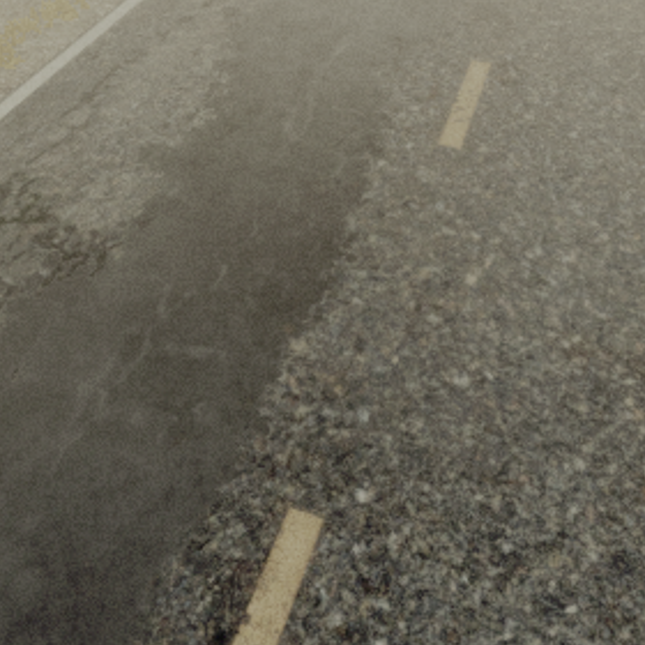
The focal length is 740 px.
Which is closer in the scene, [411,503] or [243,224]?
[411,503]

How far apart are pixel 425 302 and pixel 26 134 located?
11.6 feet

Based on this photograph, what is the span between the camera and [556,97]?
659 centimetres

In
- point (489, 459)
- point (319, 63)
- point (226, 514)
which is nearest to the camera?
point (226, 514)

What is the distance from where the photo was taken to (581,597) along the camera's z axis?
3290 mm

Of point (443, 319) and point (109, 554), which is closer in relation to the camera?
point (109, 554)

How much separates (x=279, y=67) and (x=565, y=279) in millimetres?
3338

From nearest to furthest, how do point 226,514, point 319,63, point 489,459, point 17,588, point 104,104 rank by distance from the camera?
1. point 17,588
2. point 226,514
3. point 489,459
4. point 104,104
5. point 319,63

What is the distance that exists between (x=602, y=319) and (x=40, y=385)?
3.33 metres

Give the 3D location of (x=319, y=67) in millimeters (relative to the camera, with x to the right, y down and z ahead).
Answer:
(-60, -2219, 6759)

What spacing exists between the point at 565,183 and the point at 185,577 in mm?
4052

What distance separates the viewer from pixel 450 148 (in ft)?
19.3

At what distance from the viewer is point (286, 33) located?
7270 mm

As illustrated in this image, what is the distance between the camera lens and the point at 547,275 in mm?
4888

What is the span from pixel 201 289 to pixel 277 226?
80 centimetres

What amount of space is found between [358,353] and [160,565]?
5.47ft

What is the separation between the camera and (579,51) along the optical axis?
726 cm

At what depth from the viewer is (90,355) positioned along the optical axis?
13.4ft

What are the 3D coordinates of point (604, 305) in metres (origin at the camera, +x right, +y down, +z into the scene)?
(1.72, -0.08, 4.73)

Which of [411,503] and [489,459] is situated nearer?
[411,503]

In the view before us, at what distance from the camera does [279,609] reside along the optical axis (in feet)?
10.2

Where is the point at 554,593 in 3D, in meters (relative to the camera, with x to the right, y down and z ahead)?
(1.02, 1.22, 3.29)

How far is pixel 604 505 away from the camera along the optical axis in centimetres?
366
